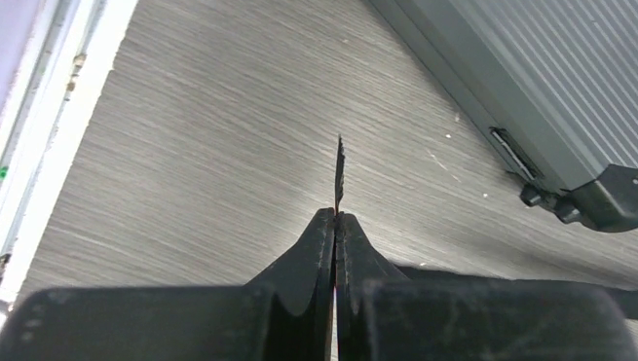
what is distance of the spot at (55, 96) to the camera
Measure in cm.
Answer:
Roughly 32.5cm.
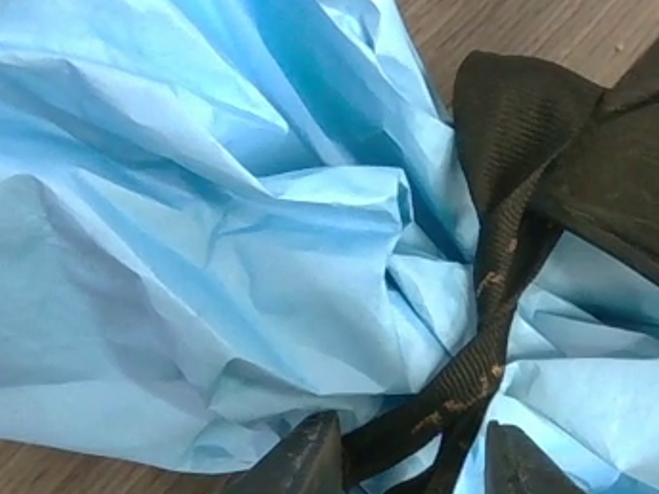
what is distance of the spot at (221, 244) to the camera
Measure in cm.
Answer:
Roughly 12.9cm.
